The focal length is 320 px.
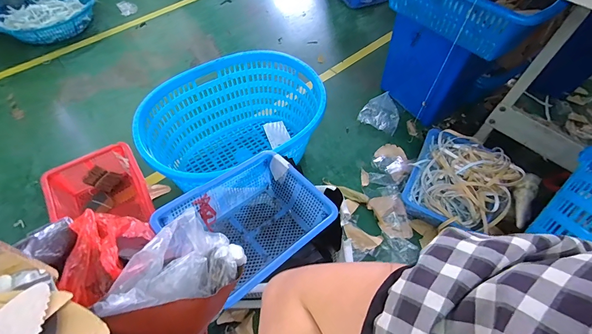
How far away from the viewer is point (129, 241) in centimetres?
64.8

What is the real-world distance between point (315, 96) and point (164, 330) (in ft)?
3.00

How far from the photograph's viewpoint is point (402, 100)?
1435 millimetres

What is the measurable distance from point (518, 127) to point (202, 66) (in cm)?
116.9

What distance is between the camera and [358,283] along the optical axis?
0.22m

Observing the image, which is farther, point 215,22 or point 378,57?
point 215,22

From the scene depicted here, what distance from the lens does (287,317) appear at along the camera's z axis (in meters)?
0.23

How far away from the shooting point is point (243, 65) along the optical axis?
1216 mm

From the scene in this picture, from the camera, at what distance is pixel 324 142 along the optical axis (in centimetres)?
134.9

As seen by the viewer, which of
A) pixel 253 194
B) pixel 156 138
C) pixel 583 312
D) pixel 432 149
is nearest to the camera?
pixel 583 312

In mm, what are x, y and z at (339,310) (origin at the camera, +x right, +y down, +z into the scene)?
(29, 96, 214)

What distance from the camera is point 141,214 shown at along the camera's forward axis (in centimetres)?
114.2

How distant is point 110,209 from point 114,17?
1.13 meters

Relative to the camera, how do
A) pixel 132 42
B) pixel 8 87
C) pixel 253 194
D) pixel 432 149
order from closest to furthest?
pixel 253 194 → pixel 432 149 → pixel 8 87 → pixel 132 42

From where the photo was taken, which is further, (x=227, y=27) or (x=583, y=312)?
(x=227, y=27)

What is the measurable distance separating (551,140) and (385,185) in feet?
1.89

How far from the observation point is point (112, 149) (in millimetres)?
1179

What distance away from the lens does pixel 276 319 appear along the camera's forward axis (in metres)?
0.24

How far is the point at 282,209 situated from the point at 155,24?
136.3cm

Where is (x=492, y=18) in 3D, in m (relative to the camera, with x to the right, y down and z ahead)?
(0.540, -0.408, 0.878)

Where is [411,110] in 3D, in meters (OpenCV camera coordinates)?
(0.518, -0.252, 1.436)

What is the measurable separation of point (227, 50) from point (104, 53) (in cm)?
59.6

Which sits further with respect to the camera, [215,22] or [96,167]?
[215,22]
